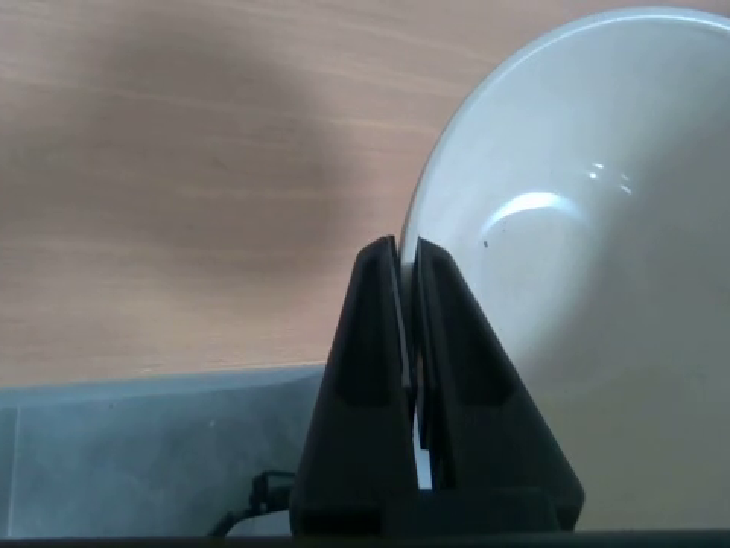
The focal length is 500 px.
distance camera the large bowl near column 642, row 274
A. 47 millimetres
B. 23 millimetres
C. 189 millimetres
D. 94 millimetres
-> C
depth of the point at column 668, row 162
A. 177 millimetres
B. 112 millimetres
-> A
What's the depth of the point at column 685, row 352 in this frame?
A. 310 millimetres
B. 907 millimetres
C. 530 millimetres
D. 181 millimetres
-> D
